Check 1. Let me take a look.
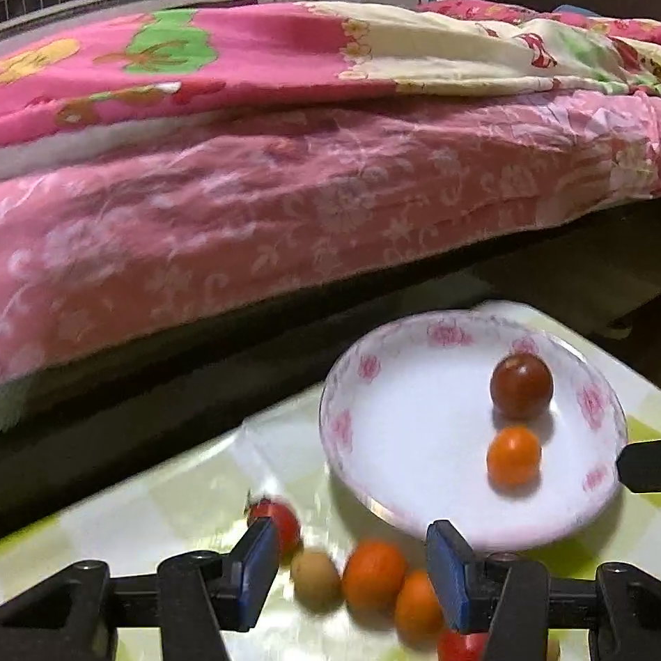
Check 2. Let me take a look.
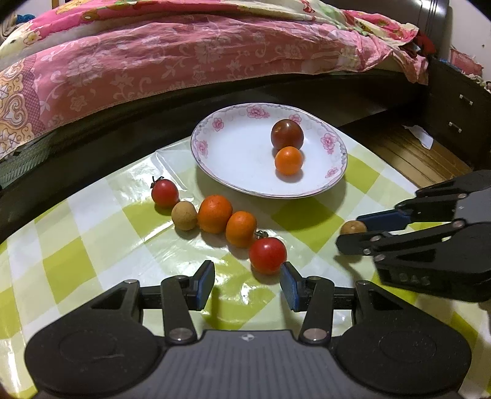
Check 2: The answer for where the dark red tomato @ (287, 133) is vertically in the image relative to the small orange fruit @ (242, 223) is up.
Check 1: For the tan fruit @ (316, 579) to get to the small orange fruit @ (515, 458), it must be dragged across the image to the right.
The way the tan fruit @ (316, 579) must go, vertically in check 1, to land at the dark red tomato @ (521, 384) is up.
